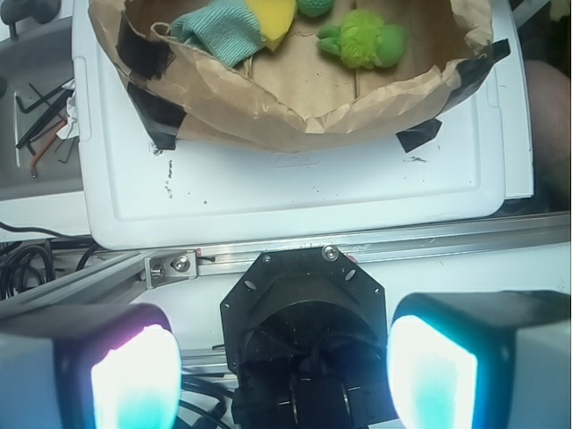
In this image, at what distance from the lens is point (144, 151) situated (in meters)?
0.284

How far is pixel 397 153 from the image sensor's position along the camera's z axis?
0.277m

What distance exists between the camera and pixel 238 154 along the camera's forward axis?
0.924 ft

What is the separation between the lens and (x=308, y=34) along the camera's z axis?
26.3cm

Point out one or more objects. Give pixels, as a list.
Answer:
- white board [294, 188]
- green animal [364, 39]

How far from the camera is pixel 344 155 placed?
0.914 feet
